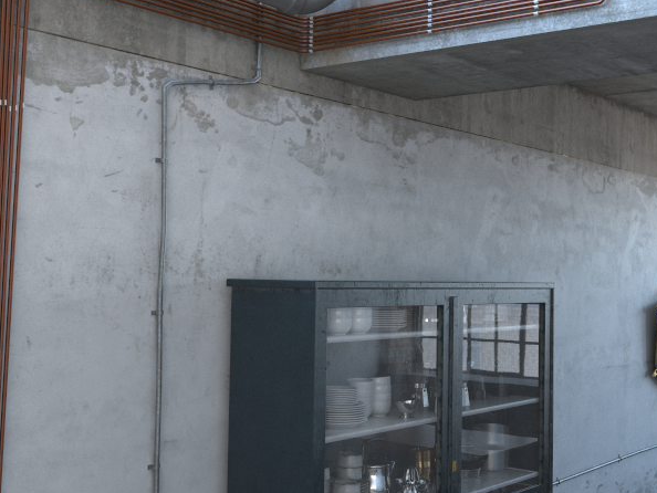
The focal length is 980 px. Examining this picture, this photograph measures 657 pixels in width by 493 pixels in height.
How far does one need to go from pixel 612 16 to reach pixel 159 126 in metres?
2.08

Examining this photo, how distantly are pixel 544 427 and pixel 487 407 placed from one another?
0.70 m

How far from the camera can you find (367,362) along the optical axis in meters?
4.82

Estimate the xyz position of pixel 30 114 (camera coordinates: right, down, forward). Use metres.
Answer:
(-1.21, -0.54, 4.03)

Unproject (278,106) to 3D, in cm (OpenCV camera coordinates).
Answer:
(-26, -73, 516)

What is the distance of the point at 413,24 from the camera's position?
479 cm

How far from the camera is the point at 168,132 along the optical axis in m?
4.59

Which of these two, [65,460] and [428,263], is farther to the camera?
[428,263]

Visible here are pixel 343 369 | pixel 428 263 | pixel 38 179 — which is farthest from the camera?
pixel 428 263

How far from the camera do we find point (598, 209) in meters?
8.19

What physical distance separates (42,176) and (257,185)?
4.12 ft

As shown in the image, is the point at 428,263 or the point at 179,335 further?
the point at 428,263

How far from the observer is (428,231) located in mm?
6233

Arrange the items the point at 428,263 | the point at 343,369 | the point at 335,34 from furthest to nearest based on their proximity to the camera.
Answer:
the point at 428,263 > the point at 335,34 > the point at 343,369

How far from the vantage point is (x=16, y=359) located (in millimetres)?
3984

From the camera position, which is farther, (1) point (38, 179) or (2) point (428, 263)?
(2) point (428, 263)

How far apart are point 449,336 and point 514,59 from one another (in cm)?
153

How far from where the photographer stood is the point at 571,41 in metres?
4.49

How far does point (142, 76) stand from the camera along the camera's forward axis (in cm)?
447

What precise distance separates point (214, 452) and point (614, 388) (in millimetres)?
4716

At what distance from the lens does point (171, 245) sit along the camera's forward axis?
4.60 meters

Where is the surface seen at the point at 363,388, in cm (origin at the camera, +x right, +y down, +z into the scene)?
(17, 69, 479)

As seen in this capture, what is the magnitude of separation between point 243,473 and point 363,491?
587 millimetres
